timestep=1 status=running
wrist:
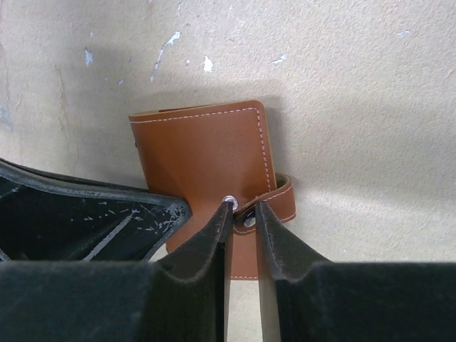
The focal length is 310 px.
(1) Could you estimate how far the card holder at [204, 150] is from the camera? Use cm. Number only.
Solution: 15.8
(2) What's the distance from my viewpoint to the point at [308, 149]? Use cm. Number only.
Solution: 16.1
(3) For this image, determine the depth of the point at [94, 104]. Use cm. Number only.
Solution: 18.9
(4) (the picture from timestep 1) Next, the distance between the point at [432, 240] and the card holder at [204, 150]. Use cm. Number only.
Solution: 13.2
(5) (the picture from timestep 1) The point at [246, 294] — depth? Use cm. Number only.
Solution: 21.5
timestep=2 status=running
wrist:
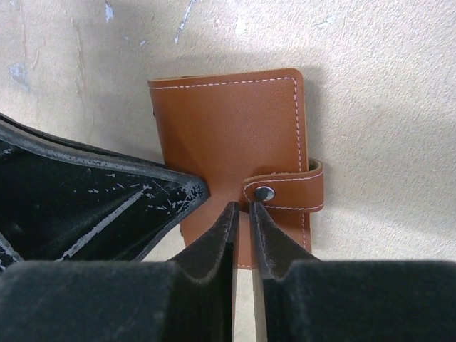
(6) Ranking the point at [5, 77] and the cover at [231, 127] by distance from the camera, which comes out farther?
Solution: point at [5, 77]
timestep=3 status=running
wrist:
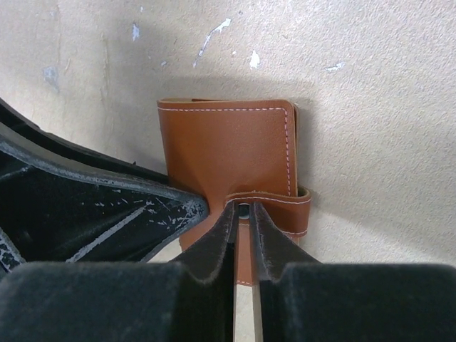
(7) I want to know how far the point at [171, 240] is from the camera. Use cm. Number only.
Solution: 15.5
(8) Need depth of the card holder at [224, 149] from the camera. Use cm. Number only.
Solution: 14.8
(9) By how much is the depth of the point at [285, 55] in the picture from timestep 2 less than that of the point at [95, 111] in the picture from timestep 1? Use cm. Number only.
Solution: 5.6
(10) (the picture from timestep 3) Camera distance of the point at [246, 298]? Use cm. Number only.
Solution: 20.8
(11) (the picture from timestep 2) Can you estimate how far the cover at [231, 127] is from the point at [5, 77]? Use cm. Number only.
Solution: 16.6
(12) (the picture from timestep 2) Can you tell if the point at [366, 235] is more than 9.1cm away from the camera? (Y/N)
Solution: Y.
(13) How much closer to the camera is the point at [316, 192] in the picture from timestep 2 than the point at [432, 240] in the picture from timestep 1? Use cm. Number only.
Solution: 2.4
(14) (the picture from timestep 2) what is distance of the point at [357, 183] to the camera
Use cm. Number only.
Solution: 14.6
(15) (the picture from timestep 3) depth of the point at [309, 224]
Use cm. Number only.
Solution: 16.1
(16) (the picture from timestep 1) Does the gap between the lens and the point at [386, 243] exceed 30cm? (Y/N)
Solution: N.
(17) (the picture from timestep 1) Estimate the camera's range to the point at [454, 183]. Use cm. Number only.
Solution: 14.6
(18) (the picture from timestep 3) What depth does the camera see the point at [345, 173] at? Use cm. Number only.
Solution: 14.2
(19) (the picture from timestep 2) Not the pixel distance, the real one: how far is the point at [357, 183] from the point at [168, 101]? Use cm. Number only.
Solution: 9.8
